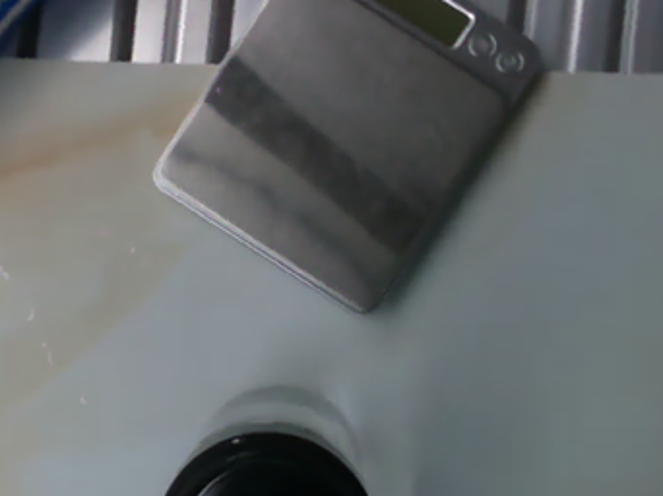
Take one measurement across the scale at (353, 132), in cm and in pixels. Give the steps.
Physical size ≈ 10.4 cm
Edges: (236, 44), (460, 190)
Size in the image = √((460 − 236)² + (190 − 44)²) = 267 px
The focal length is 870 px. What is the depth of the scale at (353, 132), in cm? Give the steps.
Distance = focal length × physical size ÷ size in the image = 870 × 10.4 ÷ 267 = 33.9 cm
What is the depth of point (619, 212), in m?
0.35
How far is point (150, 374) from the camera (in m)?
0.36
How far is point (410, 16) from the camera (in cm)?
34.0
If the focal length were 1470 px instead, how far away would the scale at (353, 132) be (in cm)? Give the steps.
Distance = focal length × physical size ÷ size in the image = 1470 × 10.4 ÷ 267 = 57.3 cm
